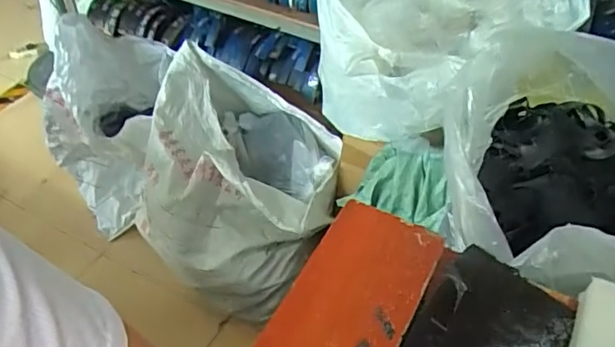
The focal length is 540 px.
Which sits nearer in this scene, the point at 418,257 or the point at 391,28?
the point at 418,257

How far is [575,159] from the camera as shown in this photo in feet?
2.46

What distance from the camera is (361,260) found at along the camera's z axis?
1.690ft

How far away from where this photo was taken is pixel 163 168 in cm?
134.8

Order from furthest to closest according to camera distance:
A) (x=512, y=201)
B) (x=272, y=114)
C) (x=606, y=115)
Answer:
(x=272, y=114), (x=606, y=115), (x=512, y=201)

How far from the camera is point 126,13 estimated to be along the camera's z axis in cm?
154.3

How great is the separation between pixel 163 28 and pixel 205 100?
265 millimetres

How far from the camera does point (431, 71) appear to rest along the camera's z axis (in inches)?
39.23

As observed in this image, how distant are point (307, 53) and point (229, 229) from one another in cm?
51.7

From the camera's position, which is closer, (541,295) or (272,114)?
(541,295)

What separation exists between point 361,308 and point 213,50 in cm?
113.0

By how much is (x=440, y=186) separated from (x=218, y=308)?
2.375 feet

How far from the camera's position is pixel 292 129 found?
4.875 ft

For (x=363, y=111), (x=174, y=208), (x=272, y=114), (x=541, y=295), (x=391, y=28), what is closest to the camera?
(x=541, y=295)

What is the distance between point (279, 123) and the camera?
1493 millimetres

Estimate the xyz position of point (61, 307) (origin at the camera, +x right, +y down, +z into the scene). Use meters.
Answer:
(-0.124, 0.067, 0.271)

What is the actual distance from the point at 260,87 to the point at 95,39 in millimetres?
454

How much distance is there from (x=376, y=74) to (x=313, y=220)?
53.9 cm

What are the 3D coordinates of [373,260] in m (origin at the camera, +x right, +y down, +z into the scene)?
(0.063, 0.084, 0.518)

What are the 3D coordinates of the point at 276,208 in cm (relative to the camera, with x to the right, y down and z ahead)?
(-8.0, 8.8, 136.6)

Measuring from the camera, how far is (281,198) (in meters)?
1.39

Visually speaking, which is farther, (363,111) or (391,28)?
(363,111)

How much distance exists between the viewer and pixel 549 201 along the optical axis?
0.71m
